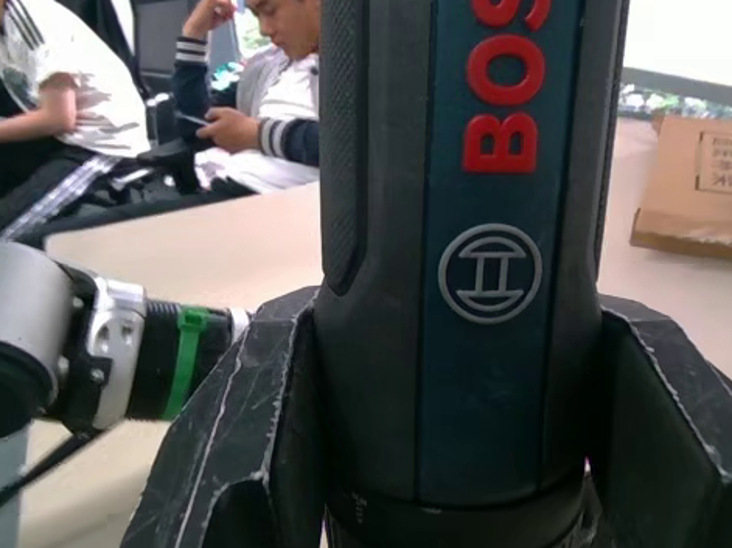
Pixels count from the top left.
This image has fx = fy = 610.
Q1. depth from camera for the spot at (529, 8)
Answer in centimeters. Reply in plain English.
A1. The distance between the lens and the spot at (529, 8) is 5.8 centimeters.

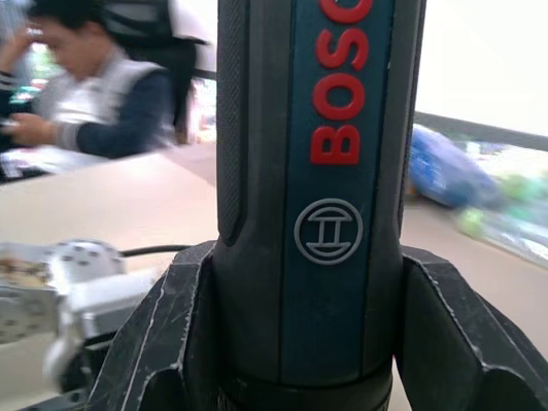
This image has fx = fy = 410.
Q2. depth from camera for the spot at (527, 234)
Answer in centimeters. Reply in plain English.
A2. The distance between the lens and the spot at (527, 234) is 44.9 centimeters.

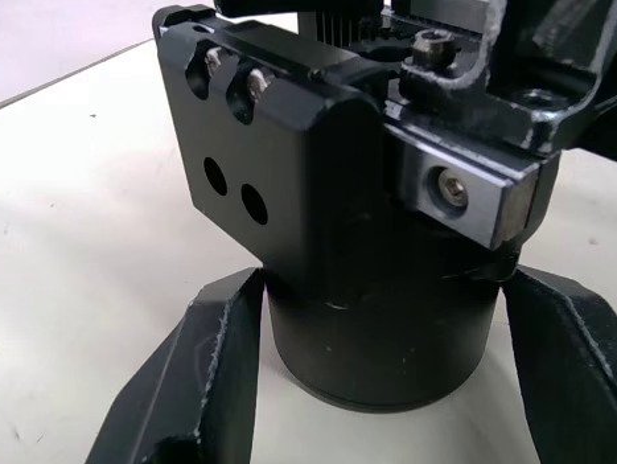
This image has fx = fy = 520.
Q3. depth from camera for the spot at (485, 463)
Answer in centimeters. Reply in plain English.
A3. The distance between the lens and the spot at (485, 463) is 8.8 centimeters.

